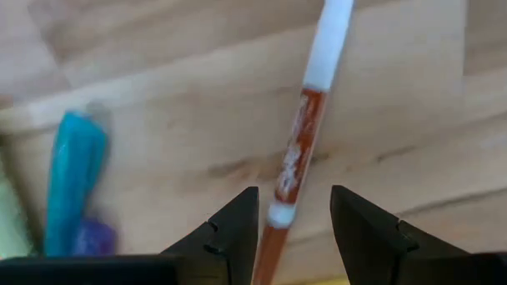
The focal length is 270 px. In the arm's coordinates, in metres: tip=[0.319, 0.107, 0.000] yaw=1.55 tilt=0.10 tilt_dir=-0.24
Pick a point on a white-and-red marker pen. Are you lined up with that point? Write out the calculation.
White-and-red marker pen: at (304, 125)
Where the gripper would land: (295, 182)
Gap right in the picture ≈ 0.002 m
Gap up in the picture ≈ 0.025 m
Picture right, in the arm's axes = (cos(yaw), sin(yaw)) = (cos(1.55), sin(1.55)) = (0.021, 1.000)
Picture up, in the arm's axes = (-sin(yaw), cos(yaw)) = (-1.000, 0.021)
Move = gap right * picture right + gap up * picture up = 0.002 * (0.021, 1.000) + 0.025 * (-1.000, 0.021) = (-0.025, 0.003) m
Target = tip + move = (0.319, 0.107) + (-0.025, 0.003) = (0.294, 0.110) m
Distance to move = sqrt((-0.025)^2 + 0.003^2) = 0.025 m
Lined up (within 0.02 m)? 0.025 >= 0.02, so no
